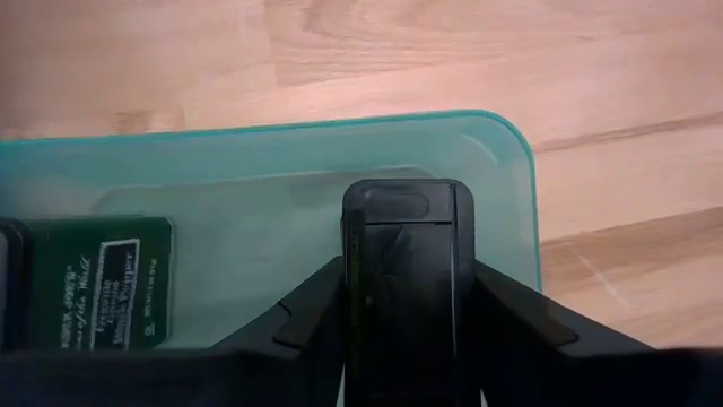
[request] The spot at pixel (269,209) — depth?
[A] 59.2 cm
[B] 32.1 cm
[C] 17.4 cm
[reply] [C] 17.4 cm
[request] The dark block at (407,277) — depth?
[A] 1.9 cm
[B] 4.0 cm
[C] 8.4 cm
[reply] [C] 8.4 cm
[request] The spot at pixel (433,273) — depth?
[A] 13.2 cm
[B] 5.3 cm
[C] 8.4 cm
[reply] [C] 8.4 cm
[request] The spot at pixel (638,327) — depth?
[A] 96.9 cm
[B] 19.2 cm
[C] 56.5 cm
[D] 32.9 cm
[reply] [B] 19.2 cm
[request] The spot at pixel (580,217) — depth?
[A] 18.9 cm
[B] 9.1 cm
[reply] [A] 18.9 cm
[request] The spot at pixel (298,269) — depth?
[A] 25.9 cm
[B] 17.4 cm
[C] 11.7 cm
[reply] [B] 17.4 cm
